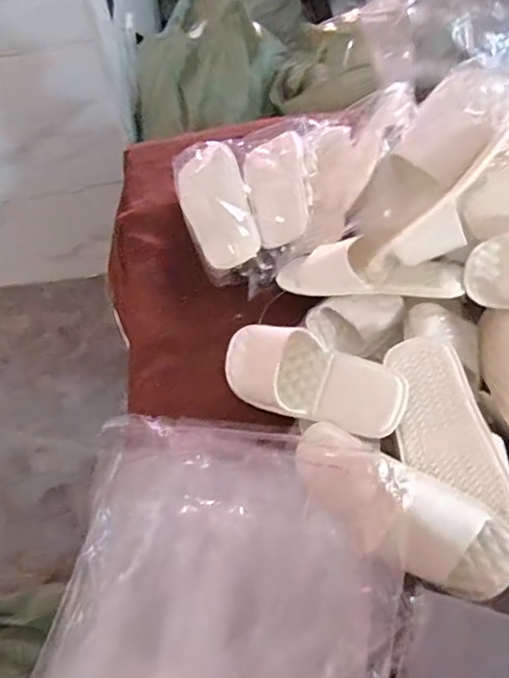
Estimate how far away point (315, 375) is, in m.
0.64
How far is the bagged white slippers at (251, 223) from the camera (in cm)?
82.4
